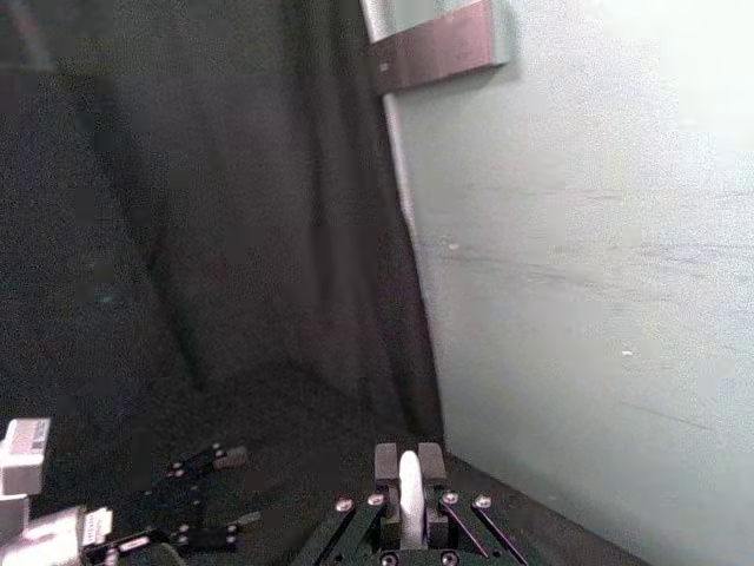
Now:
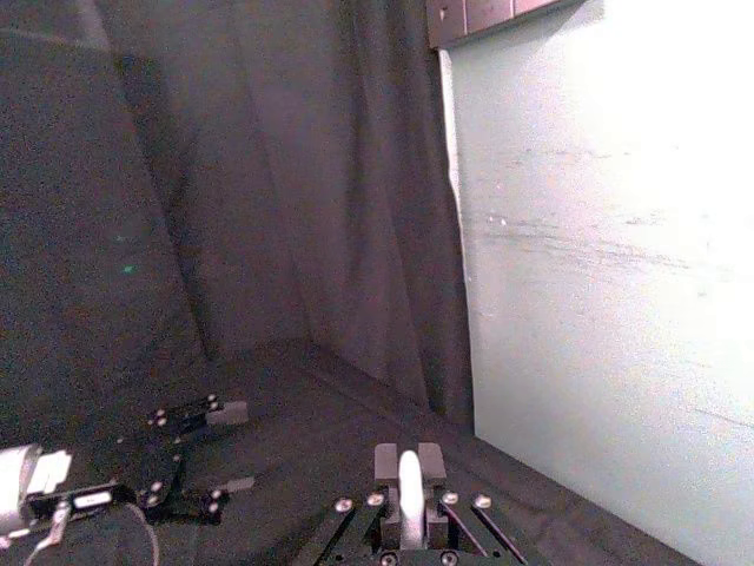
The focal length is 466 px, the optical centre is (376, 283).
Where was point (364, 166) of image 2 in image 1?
[326, 204]
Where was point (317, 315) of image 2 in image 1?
[295, 339]
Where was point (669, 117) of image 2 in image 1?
[579, 165]
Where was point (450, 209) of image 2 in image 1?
[406, 234]
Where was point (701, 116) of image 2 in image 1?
[602, 166]
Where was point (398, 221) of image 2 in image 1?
[361, 249]
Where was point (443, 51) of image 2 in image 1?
[387, 97]
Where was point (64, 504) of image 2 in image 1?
[112, 550]
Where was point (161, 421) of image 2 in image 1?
[179, 472]
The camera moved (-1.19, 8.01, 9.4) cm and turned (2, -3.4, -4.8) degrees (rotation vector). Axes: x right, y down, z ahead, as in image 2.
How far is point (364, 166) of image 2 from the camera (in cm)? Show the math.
Same point in image 1: (326, 204)
Lens distortion: small
With the camera's turn undone = (326, 204) rotated by (-2, 3.4, 4.8) degrees = (360, 218)
Shift in y = 218 - 166 = 52 px
Pixels from centre = 218 - 283 = -65 px
Depth = (focal length · move down - pixels from centre · move ahead) / shift = (466 · 8.01 - (-65) · 9.4) / 52 = (3732.66 - (-611)) / 52 = 4343.66 / 52 = 83.5 cm
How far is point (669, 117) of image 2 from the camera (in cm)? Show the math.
Same point in image 1: (579, 165)
Lens distortion: small
With the camera's turn undone = (579, 165) rotated by (-2, 3.4, 4.8) degrees = (620, 198)
Shift in y = 198 - 117 = 81 px
Pixels from centre = 198 - 283 = -85 px
Depth = (focal length · move down - pixels from centre · move ahead) / shift = (466 · 8.01 - (-85) · 9.4) / 81 = (3732.66 - (-799)) / 81 = 4531.66 / 81 = 55.9 cm
